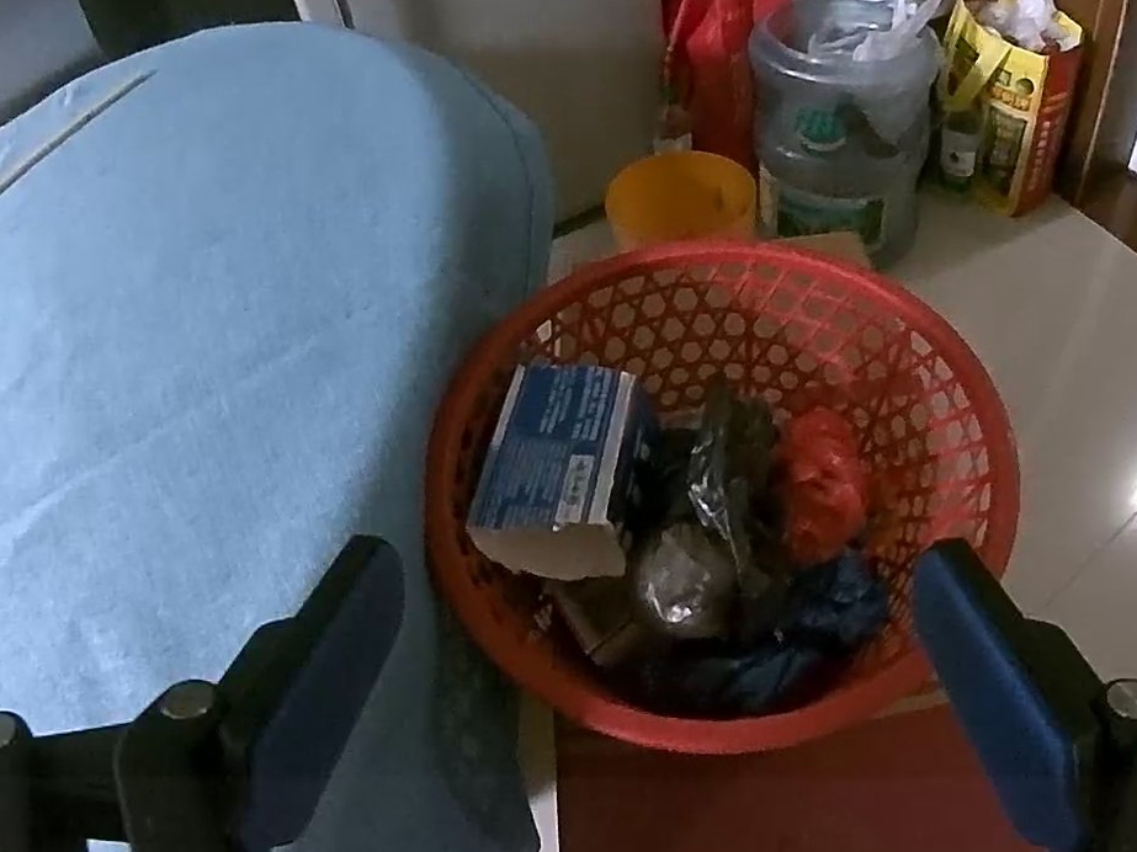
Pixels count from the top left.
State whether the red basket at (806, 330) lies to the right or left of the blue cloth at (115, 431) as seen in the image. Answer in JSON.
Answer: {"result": "right"}
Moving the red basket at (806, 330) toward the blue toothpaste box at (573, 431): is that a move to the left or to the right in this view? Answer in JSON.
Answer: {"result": "left"}
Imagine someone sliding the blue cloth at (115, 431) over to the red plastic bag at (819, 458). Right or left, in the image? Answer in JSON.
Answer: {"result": "right"}
